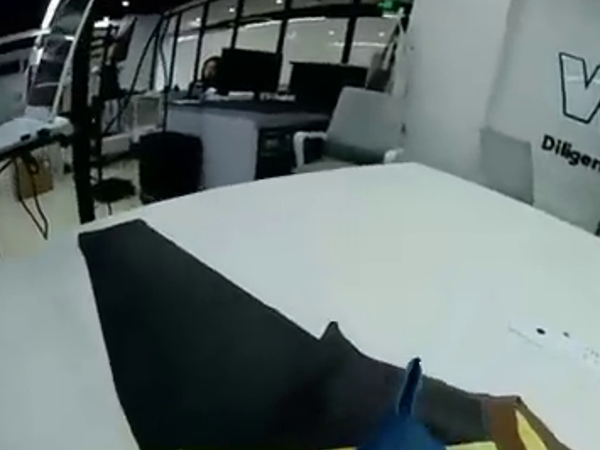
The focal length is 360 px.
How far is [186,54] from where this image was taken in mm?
4775

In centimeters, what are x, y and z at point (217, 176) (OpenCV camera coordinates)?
(-51.5, -31.0, 217.6)

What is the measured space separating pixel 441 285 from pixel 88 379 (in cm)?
32.0

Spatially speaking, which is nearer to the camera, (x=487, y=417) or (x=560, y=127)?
(x=487, y=417)

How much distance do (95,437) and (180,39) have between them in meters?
5.99

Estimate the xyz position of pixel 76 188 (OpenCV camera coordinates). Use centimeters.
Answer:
(-43.1, -9.2, 59.2)

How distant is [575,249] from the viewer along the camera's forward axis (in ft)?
1.68

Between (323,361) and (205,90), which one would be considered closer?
(323,361)

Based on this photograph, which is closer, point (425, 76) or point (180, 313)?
point (180, 313)

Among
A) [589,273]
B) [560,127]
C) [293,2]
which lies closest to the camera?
[589,273]

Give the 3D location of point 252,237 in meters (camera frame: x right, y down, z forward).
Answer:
(-0.052, 0.013, 0.392)

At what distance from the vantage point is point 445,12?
6.411 ft

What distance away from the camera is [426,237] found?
0.44 m

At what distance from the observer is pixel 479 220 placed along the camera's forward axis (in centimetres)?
54.8

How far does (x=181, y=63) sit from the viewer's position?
190.50 inches

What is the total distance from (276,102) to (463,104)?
1.25 metres

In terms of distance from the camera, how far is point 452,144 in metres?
2.10

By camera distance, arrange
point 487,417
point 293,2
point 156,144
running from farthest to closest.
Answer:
point 293,2 → point 156,144 → point 487,417

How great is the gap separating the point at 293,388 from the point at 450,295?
0.644 feet

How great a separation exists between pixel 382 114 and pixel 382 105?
0.06 m

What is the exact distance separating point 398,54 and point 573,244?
197.0cm

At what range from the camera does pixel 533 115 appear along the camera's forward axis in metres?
1.93

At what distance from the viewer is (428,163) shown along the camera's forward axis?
2237mm
